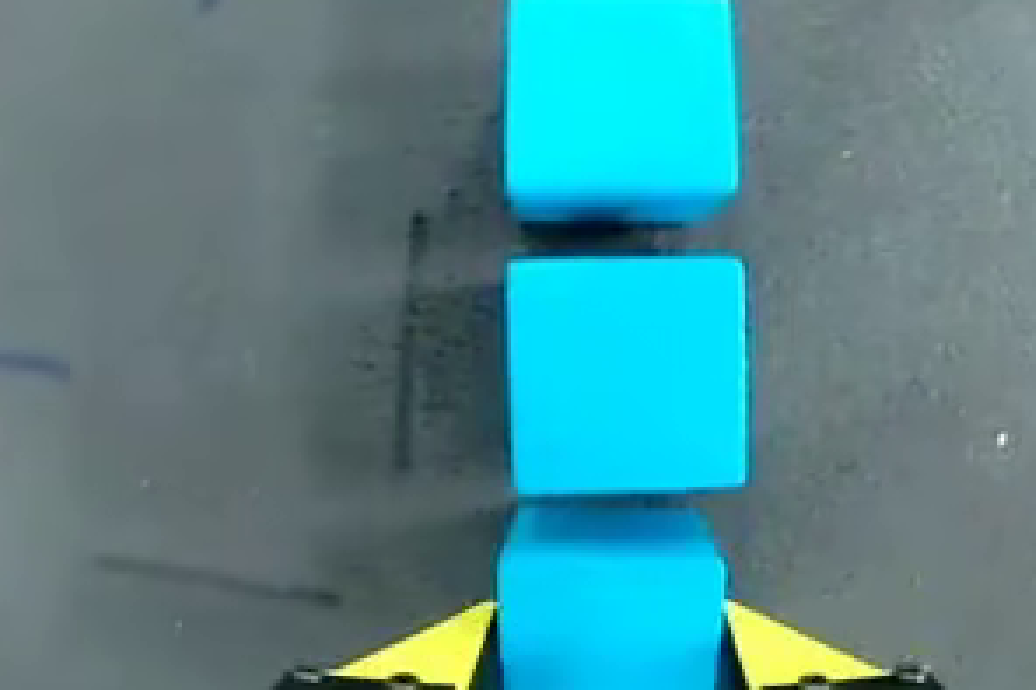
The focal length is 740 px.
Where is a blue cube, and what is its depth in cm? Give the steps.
Pixel: (617, 64)
Edges: (505, 101), (736, 101)
Size in pixels = 736 - 505 = 231 px
Actual size ≈ 3.0 cm
Depth = focal length * actual size / size in pixels = 740 * 3.0 / 231 = 9.6 cm
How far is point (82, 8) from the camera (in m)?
0.114
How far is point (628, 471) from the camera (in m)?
0.092
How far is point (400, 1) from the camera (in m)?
0.119
